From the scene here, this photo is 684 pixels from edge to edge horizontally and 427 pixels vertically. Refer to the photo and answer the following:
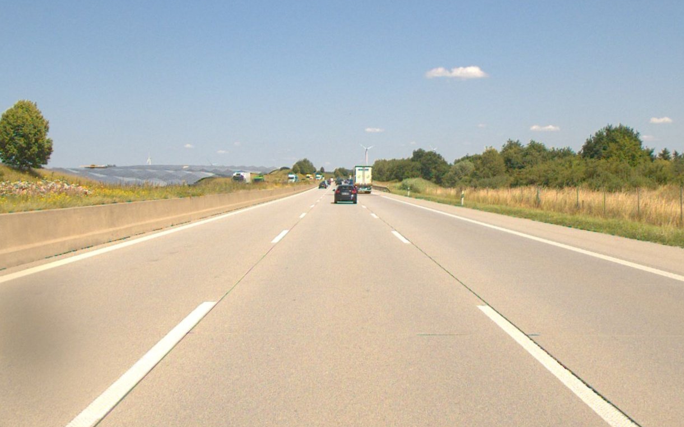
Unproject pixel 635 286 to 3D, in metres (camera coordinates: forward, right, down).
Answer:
(13.81, 4.49, 1.07)

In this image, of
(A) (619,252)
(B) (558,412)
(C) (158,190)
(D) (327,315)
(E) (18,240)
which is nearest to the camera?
(B) (558,412)

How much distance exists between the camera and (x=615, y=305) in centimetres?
1169

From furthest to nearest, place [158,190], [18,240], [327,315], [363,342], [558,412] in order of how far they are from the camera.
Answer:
[158,190] → [18,240] → [327,315] → [363,342] → [558,412]

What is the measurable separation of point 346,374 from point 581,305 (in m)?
5.22

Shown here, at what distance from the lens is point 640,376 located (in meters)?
7.33

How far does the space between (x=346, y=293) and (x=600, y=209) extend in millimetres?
34938

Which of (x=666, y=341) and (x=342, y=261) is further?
(x=342, y=261)

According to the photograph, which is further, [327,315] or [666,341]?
[327,315]

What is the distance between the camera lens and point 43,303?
11.6 metres

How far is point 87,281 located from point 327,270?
4.23m

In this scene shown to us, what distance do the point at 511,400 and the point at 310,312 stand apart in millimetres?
4611

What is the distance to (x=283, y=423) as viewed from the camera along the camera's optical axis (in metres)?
5.89

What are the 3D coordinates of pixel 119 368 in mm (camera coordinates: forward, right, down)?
(7511, -1828, 1213)

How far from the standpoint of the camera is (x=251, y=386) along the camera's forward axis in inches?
275

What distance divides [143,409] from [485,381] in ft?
8.70

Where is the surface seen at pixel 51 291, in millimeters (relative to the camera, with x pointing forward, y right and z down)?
(12937, -4116, 1047)

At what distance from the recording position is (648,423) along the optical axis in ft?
19.2

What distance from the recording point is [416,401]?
646 centimetres

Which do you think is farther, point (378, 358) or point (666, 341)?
point (666, 341)

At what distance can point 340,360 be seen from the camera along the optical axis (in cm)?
789

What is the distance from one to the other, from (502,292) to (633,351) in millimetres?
4628

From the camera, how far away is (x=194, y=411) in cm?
623
